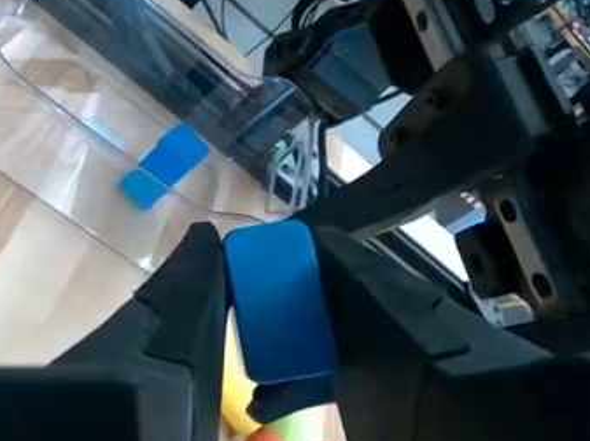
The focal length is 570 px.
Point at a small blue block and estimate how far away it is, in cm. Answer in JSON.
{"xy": [284, 324], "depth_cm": 9.2}
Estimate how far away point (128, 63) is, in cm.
50.0
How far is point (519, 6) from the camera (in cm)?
15.2
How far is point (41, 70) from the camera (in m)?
0.441
